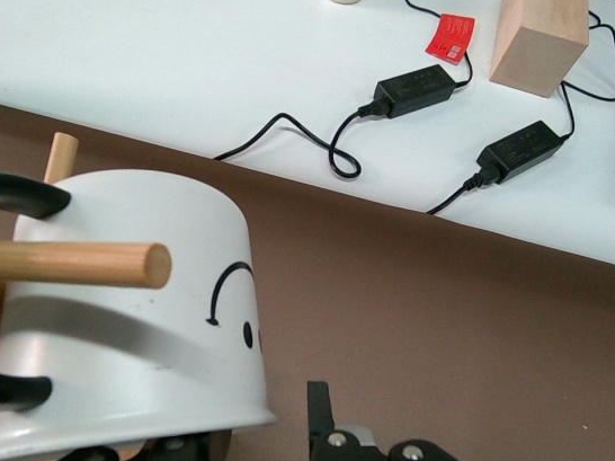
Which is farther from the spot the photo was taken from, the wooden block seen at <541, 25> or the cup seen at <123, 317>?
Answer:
The wooden block
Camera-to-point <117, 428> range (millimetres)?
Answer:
About 106 millimeters
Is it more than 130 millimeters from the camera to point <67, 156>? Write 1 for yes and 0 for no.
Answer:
1
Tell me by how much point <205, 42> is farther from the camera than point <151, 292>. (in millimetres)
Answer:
About 520 millimeters
